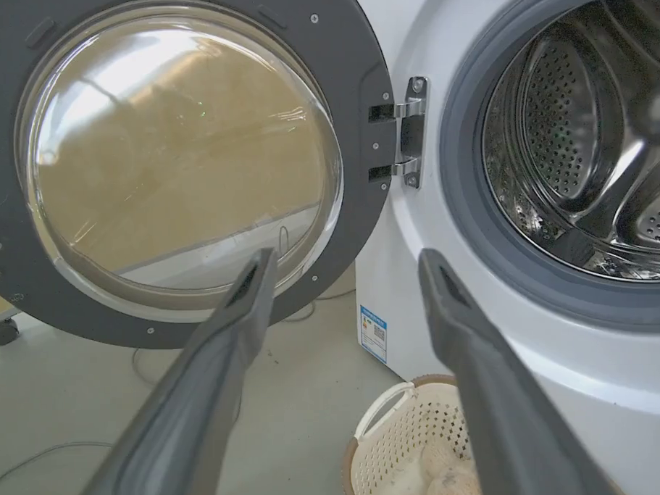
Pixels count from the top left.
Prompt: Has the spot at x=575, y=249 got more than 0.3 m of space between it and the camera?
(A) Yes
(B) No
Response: (A)

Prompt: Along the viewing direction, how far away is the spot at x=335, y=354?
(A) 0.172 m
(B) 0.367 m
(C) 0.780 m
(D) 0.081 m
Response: (C)

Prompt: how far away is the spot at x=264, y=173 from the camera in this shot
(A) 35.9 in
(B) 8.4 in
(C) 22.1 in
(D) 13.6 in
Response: (D)

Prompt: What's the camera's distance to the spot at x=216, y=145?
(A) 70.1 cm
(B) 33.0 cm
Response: (B)

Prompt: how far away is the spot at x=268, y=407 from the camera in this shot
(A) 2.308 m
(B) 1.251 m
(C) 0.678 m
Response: (C)

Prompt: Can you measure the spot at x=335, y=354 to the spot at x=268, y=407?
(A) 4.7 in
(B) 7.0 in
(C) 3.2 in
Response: (B)

